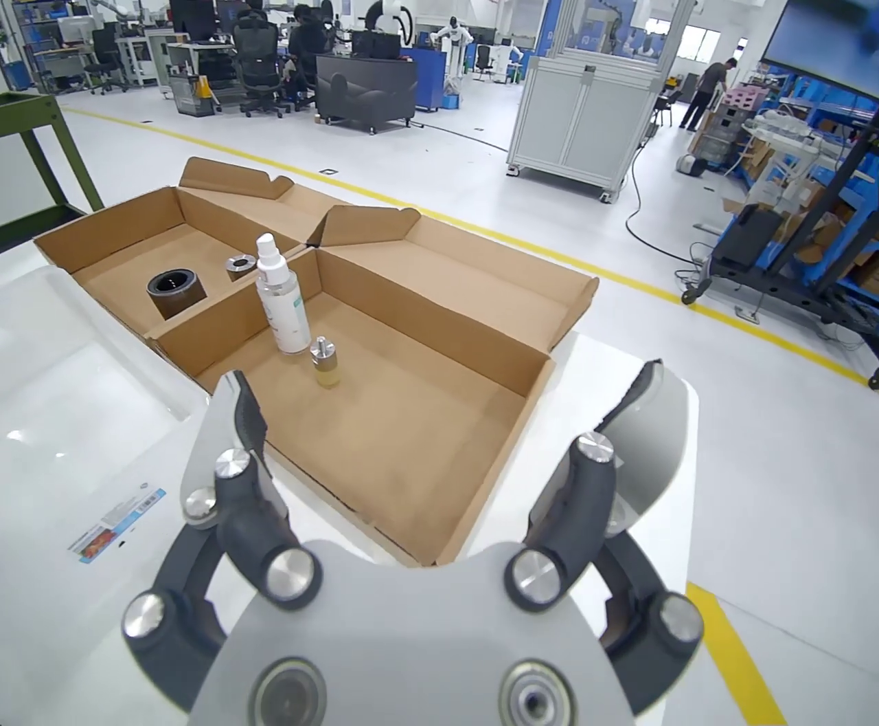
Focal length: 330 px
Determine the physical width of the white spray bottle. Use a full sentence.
To grasp the white spray bottle, the gripper must open about 4.1 centimeters.
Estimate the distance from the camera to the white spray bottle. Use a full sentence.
The camera depth at the white spray bottle is 33.5 centimeters.
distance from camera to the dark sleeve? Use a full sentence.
In this image, the depth of the dark sleeve is roughly 34.6 centimeters.
